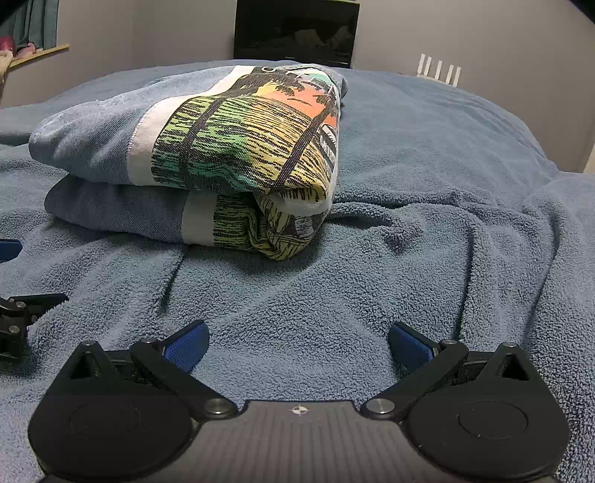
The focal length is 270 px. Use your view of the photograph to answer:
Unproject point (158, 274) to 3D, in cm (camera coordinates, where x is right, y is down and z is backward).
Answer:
(-8.9, 0.6, -16.3)

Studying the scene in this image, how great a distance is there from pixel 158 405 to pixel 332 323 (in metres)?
0.11

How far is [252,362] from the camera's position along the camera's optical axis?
5.52 inches

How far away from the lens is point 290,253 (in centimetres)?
18.3

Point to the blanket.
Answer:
[427,242]

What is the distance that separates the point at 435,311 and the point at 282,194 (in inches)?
4.62

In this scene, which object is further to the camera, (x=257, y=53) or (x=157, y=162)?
(x=257, y=53)

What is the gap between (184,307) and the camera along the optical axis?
158mm

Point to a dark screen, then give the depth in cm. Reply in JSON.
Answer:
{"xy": [295, 33], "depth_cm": 131.5}

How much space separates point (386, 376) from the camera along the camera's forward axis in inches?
5.43

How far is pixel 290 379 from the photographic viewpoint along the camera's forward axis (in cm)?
13.4

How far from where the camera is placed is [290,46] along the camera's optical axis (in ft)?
4.54

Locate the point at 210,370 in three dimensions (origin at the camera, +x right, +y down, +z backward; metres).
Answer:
(-0.046, 0.055, -0.134)

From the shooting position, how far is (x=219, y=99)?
153mm

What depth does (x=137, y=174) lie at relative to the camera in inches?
5.97

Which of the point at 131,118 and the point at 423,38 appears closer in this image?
the point at 131,118

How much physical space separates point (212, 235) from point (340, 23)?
181.9 centimetres

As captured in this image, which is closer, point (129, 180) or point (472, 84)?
point (129, 180)

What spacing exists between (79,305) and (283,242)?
0.14 m
